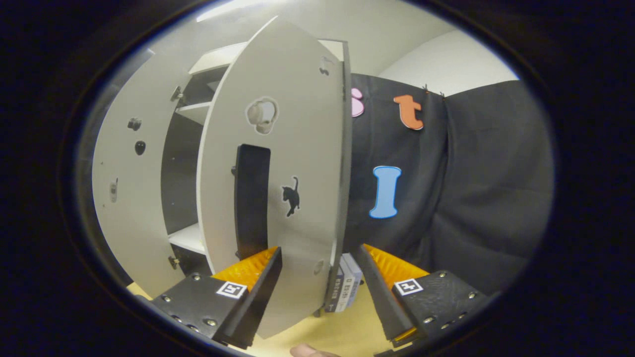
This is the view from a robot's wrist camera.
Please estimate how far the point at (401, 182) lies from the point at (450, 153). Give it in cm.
43.9 cm.

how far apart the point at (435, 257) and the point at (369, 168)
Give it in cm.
80.3 cm.

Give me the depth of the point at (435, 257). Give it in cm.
69.9 cm.

